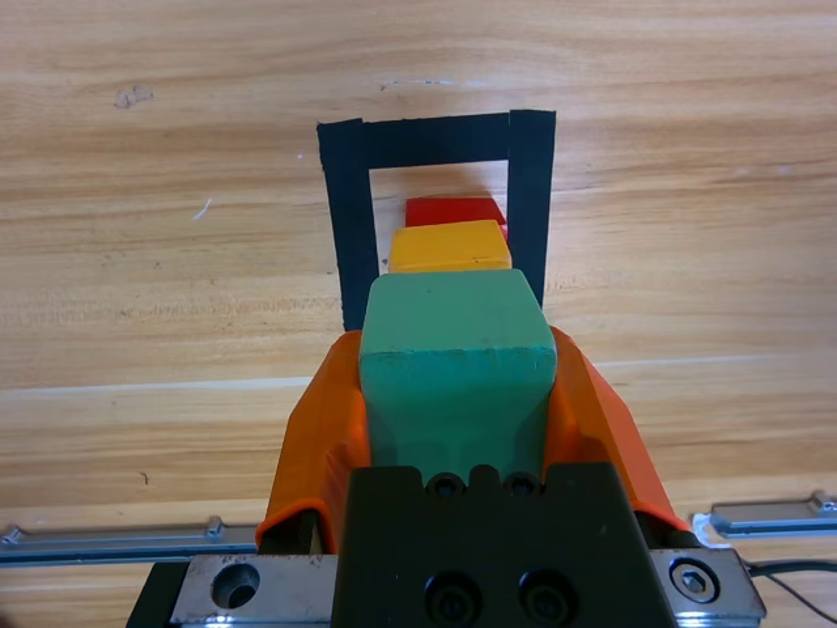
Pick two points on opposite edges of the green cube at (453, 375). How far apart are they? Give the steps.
Real span ≈ 4.2 cm
Opposite edges: (361, 379), (555, 372)
Apparent span = √((555 - 361)² + (379 - 372)²) = 194 px
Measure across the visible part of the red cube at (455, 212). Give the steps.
Real span ≈ 4.6 cm
Opposite edges: (405, 205), (505, 219)
Apparent span = √((505 - 405)² + (219 - 205)²) = 101 px
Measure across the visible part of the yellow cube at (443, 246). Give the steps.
Real span ≈ 3.8 cm
Opposite edges: (391, 249), (505, 243)
Apparent span = √((505 - 391)² + (249 - 243)²) = 114 px
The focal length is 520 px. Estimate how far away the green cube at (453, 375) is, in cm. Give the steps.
Depth = focal length × real span / apparent span = 520 × 4.2 / 194 = 11.3 cm
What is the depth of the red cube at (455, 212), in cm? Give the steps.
Depth = focal length × real span / apparent span = 520 × 4.6 / 101 = 23.7 cm
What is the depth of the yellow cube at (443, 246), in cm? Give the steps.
Depth = focal length × real span / apparent span = 520 × 3.8 / 114 = 17.3 cm
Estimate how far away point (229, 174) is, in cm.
23.1
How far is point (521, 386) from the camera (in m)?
0.113
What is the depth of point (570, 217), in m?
0.240
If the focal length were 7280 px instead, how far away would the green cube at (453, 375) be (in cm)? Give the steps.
Depth = focal length × real span / apparent span = 7280 × 4.2 / 194 = 157.6 cm
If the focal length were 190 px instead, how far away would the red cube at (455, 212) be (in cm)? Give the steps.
Depth = focal length × real span / apparent span = 190 × 4.6 / 101 = 8.7 cm
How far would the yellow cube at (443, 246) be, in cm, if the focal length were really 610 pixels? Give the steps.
Depth = focal length × real span / apparent span = 610 × 3.8 / 114 = 20.3 cm
